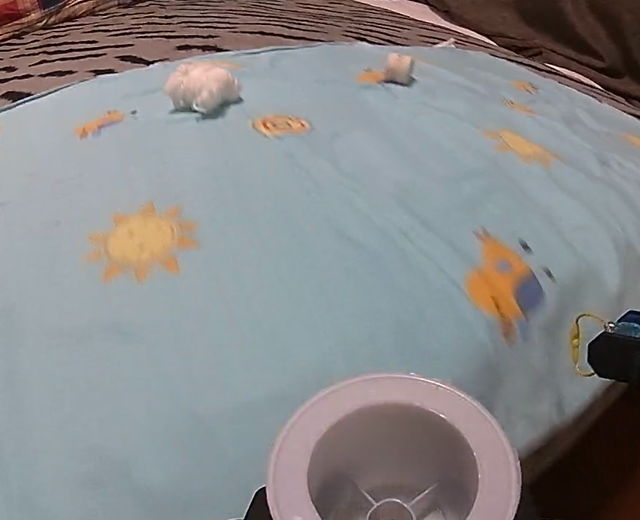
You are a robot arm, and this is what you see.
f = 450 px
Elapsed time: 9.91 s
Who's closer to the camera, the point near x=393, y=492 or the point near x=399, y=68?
the point near x=393, y=492
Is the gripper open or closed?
I can't tell, because no gripper fingers or jaws are clearly visible.
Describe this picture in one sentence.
A light blue cloth with orange and yellow designs is spread out with two small white objects near its far side, a round white cup-like object in the foreground and a dark object at the right edge.
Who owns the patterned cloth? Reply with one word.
Unknown
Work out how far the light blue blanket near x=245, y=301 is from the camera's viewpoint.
188 mm
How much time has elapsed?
The elapsed time is 9.91 s.
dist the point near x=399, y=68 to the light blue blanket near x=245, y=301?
372 mm
